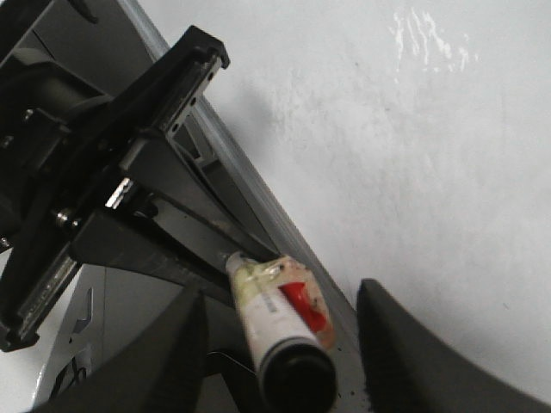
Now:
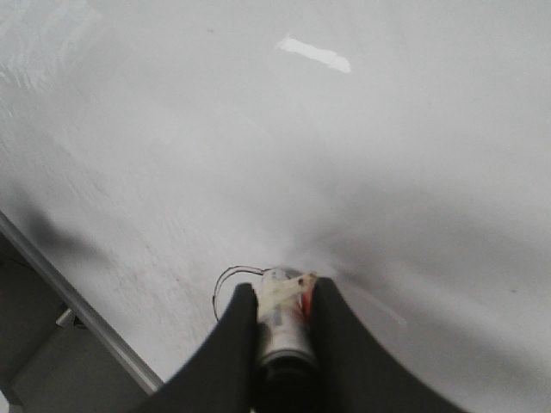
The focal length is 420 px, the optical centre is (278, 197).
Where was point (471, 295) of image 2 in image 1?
out of view
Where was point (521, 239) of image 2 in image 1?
out of view
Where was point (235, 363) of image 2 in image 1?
on the gripper
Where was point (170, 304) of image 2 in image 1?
[373, 137]
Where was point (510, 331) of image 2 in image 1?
out of view
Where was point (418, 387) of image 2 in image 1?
on the gripper
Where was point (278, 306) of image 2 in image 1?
moved
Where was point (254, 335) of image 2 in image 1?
on the gripper
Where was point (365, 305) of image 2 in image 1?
out of view
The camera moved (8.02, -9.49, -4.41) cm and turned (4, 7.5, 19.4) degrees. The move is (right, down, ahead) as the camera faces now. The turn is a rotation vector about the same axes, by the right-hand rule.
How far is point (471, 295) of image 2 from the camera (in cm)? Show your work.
In image 1: out of view, so can't triangulate
Estimated depth: about 15.7 cm
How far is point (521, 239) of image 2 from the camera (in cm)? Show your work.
In image 1: out of view, so can't triangulate
Estimated depth: about 14.7 cm
